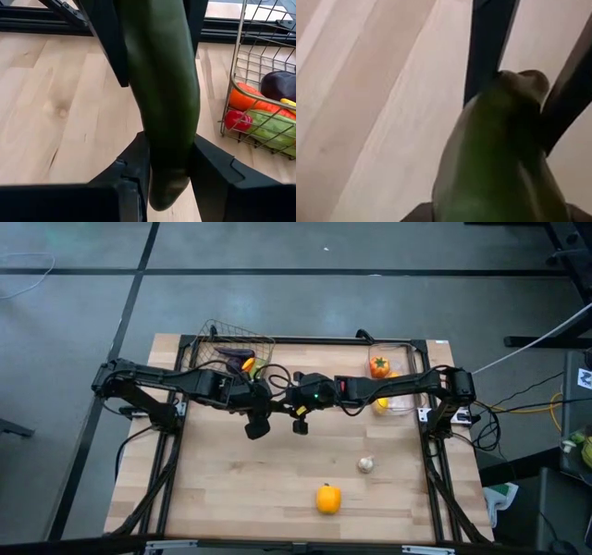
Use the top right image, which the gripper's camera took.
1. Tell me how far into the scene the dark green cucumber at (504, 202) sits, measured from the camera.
7.9 cm.
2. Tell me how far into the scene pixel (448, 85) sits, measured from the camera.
33.1 cm.
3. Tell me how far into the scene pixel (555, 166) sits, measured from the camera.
30.6 cm.
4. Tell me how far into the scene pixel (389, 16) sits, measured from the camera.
35.3 cm.
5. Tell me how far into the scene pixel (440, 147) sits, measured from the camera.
31.5 cm.
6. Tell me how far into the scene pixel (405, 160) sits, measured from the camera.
31.4 cm.
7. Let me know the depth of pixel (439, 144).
31.6 cm.
